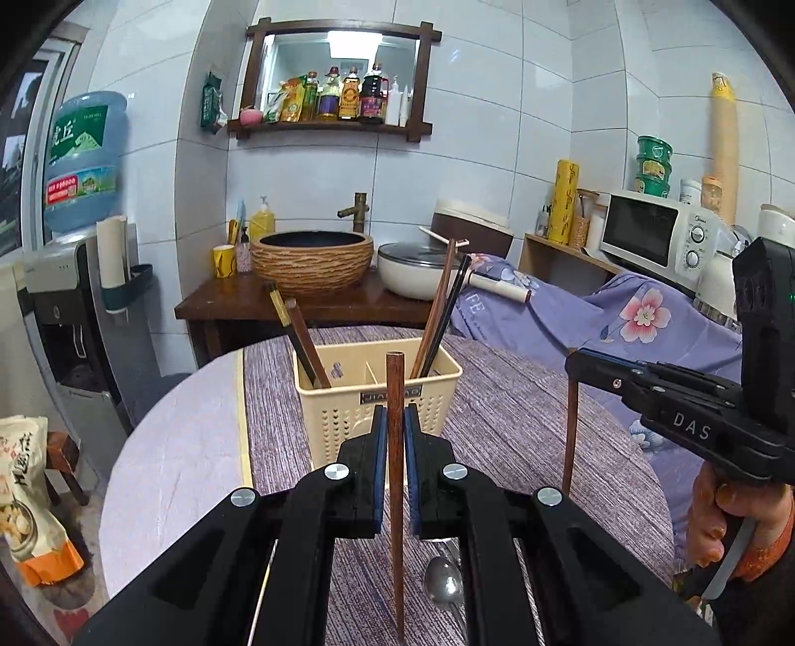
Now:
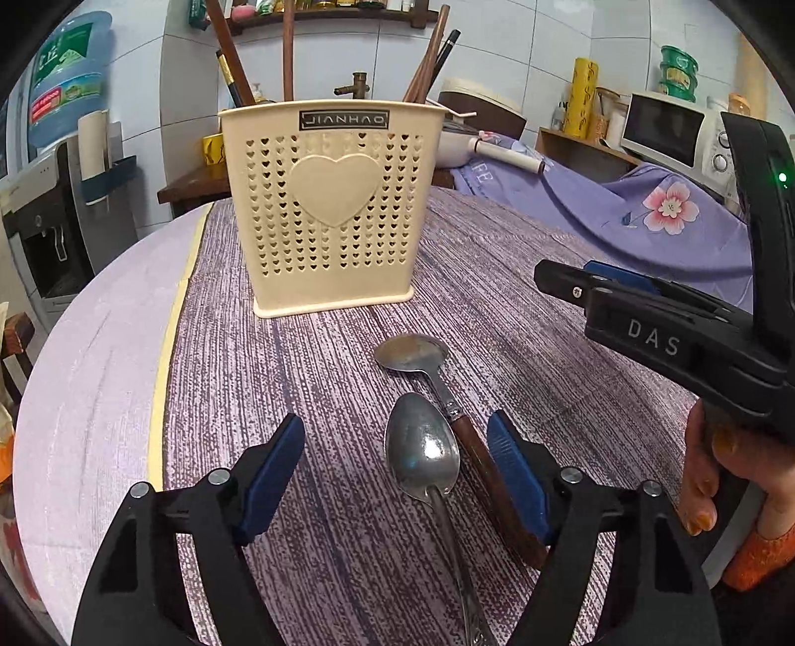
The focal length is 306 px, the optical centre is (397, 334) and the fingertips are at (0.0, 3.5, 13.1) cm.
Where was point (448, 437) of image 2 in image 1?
[459, 580]
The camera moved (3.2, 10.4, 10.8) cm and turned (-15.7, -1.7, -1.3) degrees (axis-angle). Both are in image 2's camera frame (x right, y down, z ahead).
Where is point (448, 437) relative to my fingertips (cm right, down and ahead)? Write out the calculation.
In image 1: (459, 580)
Lens distortion: too large to triangulate
Estimated depth ~ 14.1 cm
Right of the camera ~ 2.5 cm
Down from the camera ~ 5.0 cm
Offset = (right, down, depth) - fingertips = (2.5, 5.0, 14.1) - (0.0, 3.5, 13.1) = (2.5, 1.5, 1.0) cm
If I closed now, would that point be between the fingertips? maybe
